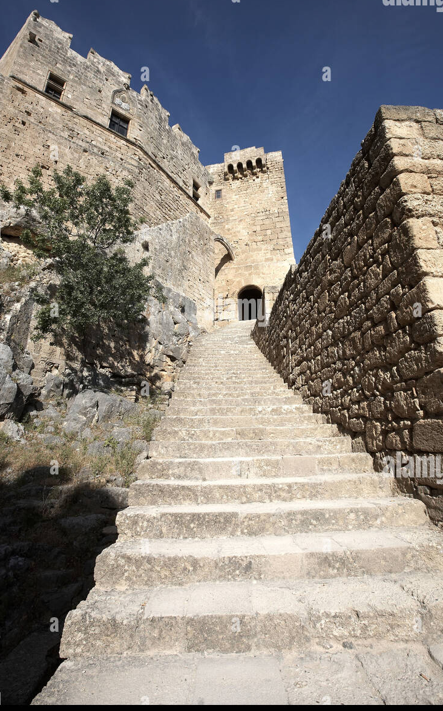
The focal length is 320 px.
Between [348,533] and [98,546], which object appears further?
[98,546]

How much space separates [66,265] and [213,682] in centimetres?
856

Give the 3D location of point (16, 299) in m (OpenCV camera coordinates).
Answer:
(-4.76, -1.33, 7.68)

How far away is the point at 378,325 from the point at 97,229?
863cm

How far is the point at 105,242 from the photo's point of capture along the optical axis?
359 inches

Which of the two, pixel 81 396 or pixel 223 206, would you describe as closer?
pixel 81 396

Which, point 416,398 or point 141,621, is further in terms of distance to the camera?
point 416,398

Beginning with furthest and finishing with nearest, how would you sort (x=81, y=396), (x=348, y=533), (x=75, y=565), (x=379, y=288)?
(x=81, y=396) > (x=75, y=565) > (x=379, y=288) > (x=348, y=533)

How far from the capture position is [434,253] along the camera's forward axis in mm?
2390

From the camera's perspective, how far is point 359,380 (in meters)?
3.37

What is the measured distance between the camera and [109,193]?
9.14 metres

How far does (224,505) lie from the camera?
2699 mm

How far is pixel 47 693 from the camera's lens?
1.45 m

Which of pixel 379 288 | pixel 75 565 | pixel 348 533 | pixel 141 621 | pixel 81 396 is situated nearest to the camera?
pixel 141 621

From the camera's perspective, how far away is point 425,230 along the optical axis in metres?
2.45

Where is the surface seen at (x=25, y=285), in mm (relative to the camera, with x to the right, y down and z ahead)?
(-4763, -1732, 8034)

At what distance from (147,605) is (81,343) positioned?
7.76m

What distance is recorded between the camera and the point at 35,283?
8.25 m

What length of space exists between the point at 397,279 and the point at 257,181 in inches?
779

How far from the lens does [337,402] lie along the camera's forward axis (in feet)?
12.6

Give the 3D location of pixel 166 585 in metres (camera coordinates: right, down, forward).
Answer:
(-0.33, 1.38, 2.04)

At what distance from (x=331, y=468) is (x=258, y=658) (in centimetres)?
183

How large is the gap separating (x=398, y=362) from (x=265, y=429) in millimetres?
1738
